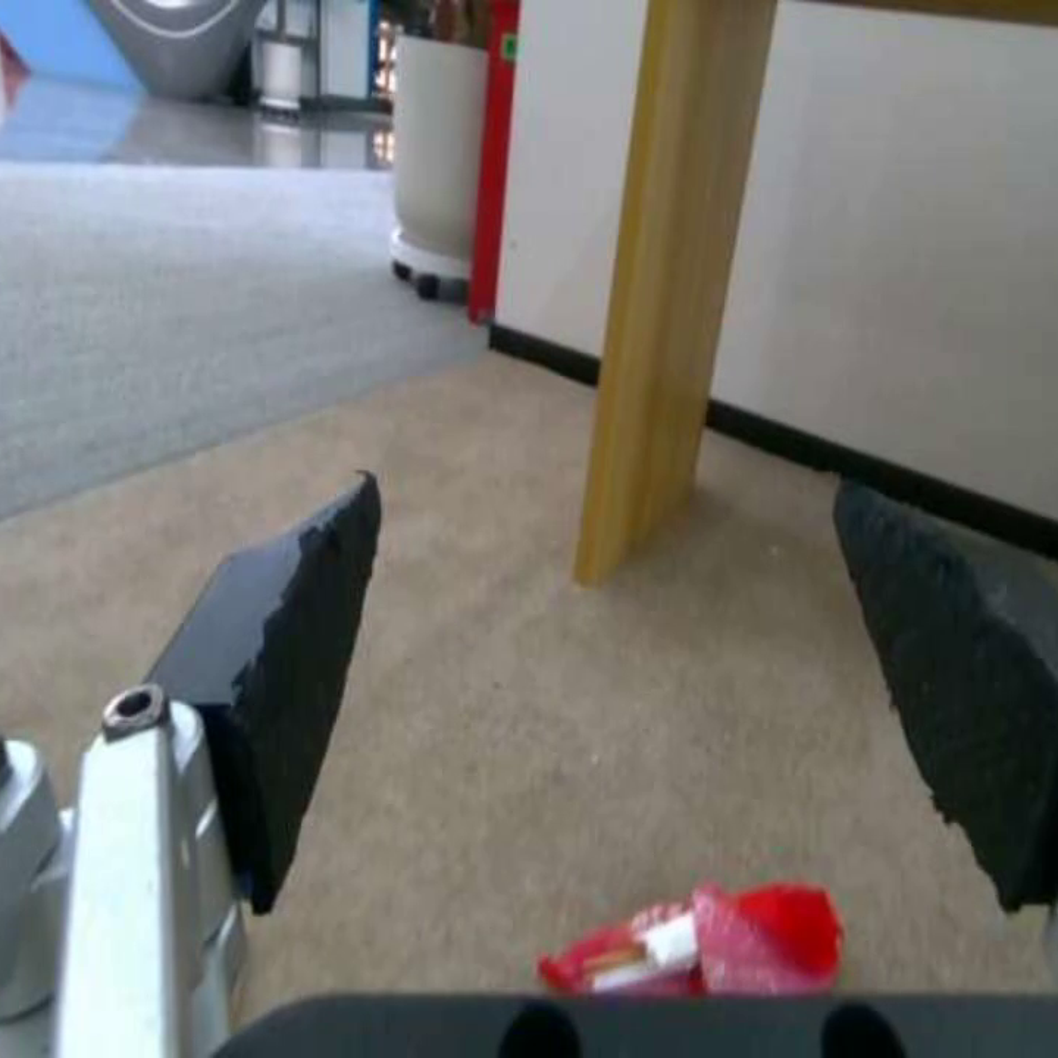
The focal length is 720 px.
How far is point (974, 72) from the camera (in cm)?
114.9
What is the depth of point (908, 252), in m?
1.242
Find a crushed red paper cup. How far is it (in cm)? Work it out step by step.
Location: (761, 942)
Endpoints: (579, 939), (841, 939)
Span in the image = 841 − 579 = 262 px
Actual span ≈ 19.0 cm
Distance = focal length × actual span / span in the image = 720 × 19.0 / 262 = 52.2 cm
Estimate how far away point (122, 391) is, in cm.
116.4
